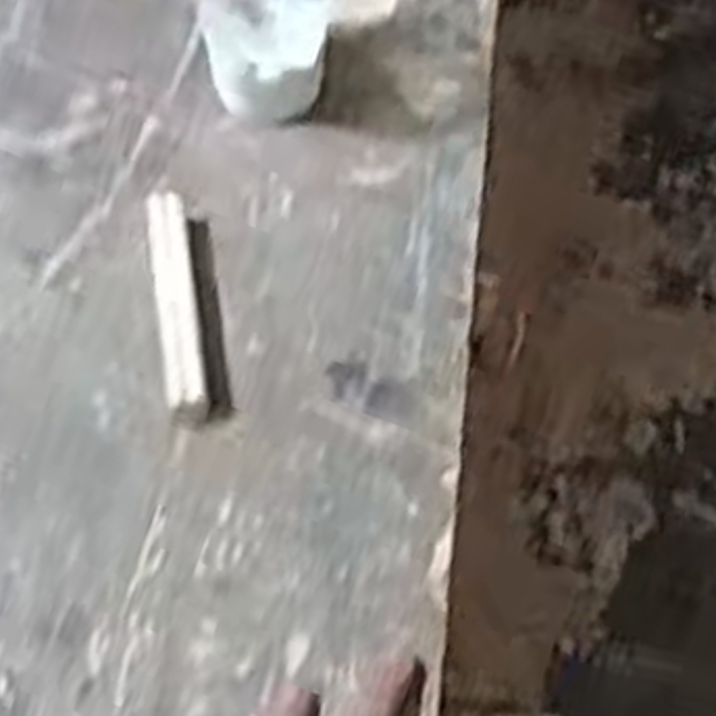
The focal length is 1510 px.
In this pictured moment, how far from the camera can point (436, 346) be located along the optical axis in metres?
0.591

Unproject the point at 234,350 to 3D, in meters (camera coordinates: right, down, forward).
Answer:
(-0.049, -0.003, 0.594)

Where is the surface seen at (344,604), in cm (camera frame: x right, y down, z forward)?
(-0.5, 8.7, 53.6)

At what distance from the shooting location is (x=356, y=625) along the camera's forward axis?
1.744 ft

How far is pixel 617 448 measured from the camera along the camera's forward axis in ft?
4.841

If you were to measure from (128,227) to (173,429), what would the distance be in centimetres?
10.0

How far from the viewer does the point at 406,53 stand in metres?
0.667

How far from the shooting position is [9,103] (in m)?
0.657

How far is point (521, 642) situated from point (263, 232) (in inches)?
32.57

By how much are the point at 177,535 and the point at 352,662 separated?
0.262 feet

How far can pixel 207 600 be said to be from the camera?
539 millimetres

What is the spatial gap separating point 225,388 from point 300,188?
0.342 feet

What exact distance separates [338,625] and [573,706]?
86.7 centimetres

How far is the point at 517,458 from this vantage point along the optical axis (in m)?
1.457

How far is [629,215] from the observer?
5.295 ft

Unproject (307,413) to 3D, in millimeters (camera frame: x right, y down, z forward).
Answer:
(-20, 21, 577)

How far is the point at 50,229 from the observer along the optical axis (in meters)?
0.620

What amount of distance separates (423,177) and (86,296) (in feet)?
0.490
